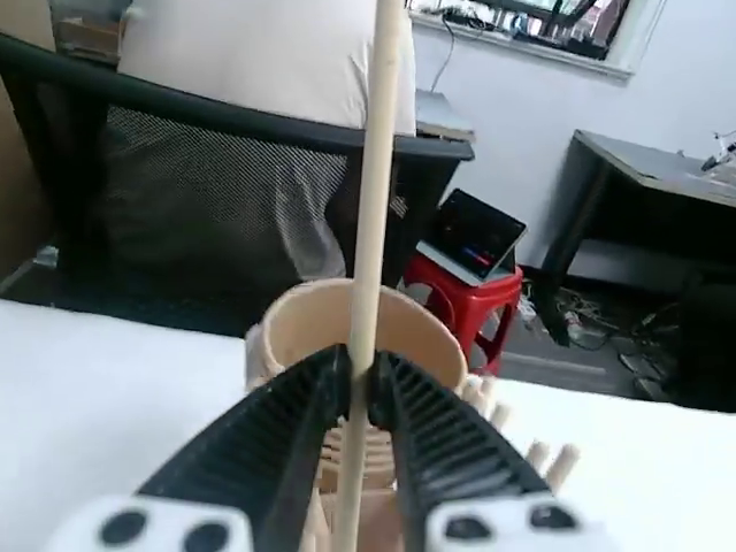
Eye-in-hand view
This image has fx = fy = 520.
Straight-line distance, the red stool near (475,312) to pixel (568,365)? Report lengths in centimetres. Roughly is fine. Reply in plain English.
Looks like 62cm.
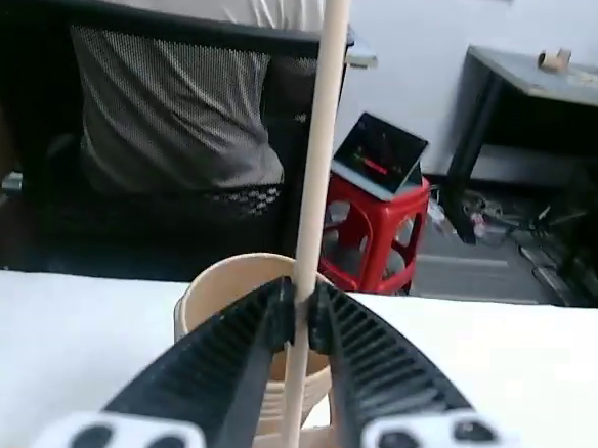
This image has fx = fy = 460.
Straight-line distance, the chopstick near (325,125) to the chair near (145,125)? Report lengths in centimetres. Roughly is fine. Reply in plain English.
Looks like 60cm.
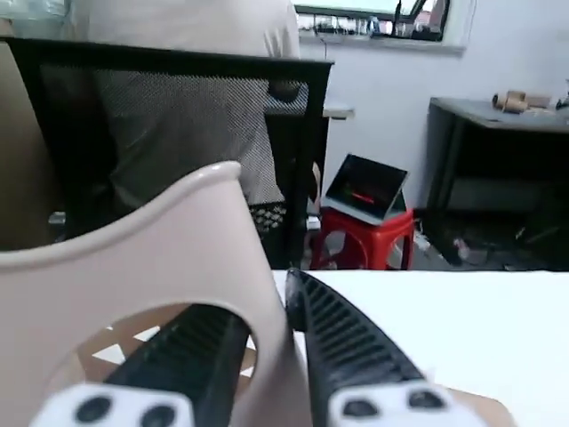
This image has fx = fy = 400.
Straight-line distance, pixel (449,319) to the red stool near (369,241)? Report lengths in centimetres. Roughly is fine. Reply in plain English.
Looks like 89cm.
